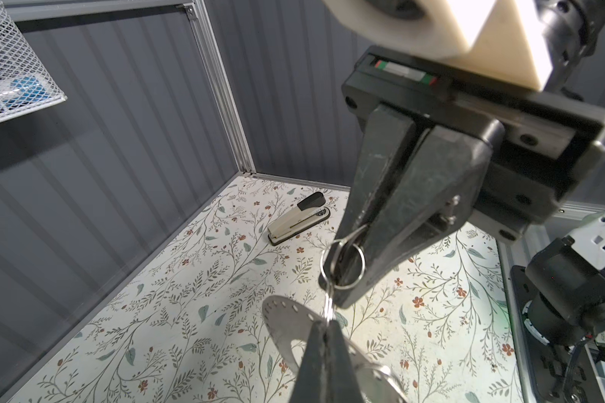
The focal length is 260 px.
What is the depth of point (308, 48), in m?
0.593
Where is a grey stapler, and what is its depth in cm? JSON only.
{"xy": [310, 212], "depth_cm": 59.3}
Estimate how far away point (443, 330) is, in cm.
39.8
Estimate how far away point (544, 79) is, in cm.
8.7
